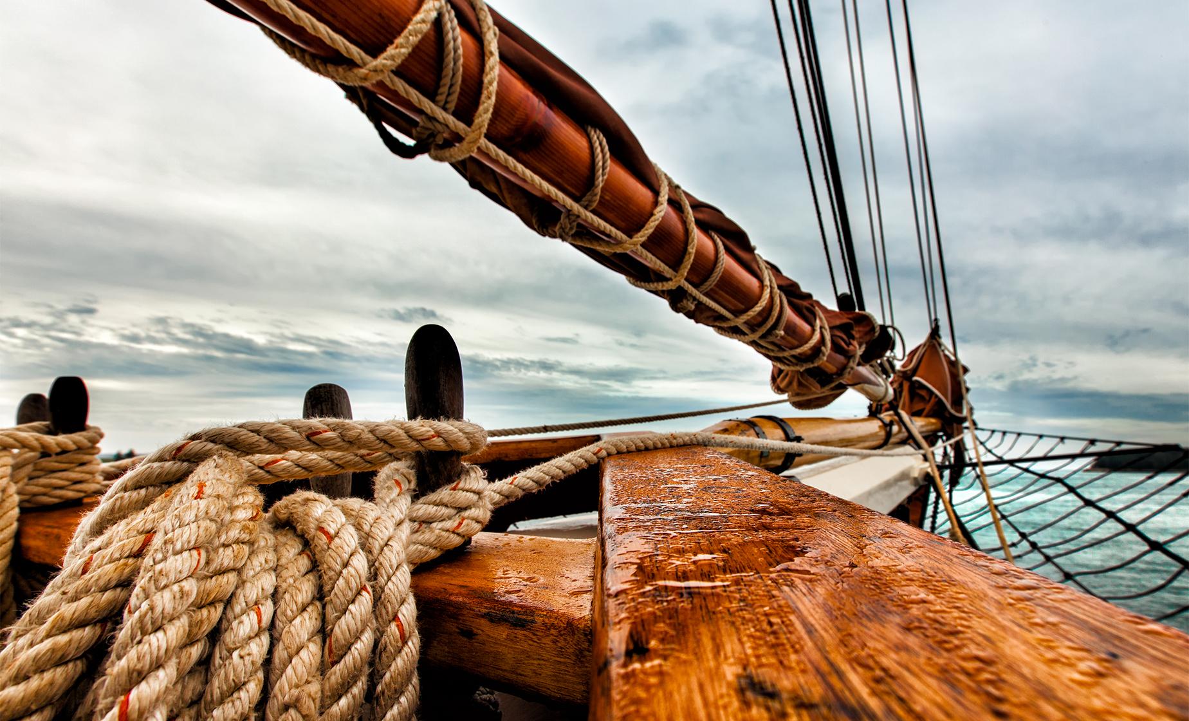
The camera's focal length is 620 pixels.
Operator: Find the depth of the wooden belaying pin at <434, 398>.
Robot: ~0.529 meters.
